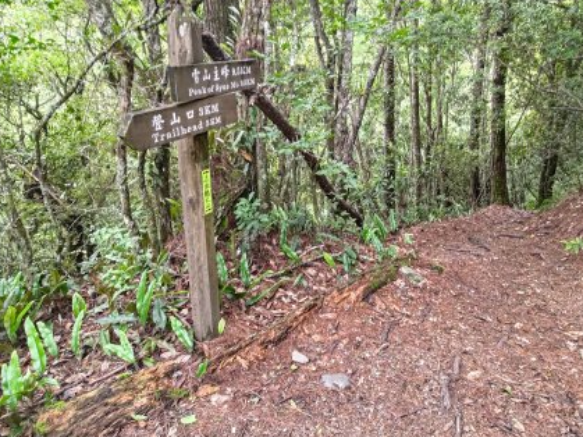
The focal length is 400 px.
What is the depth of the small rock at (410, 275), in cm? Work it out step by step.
Edge pixels: (401, 266), (422, 282)
True span ≈ 24.2 cm
Span in pixels = √((422 - 401)² + (282 - 266)²) = 26 px
Distance = focal length · true span / span in pixels = 400 · 24.2 / 26 = 372.3 cm
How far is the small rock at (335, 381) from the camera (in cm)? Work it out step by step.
Edge pixels: (321, 381), (350, 381)
True span ≈ 18.5 cm
Span in pixels = 350 - 321 = 29 px
Distance = focal length · true span / span in pixels = 400 · 18.5 / 29 = 255.2 cm
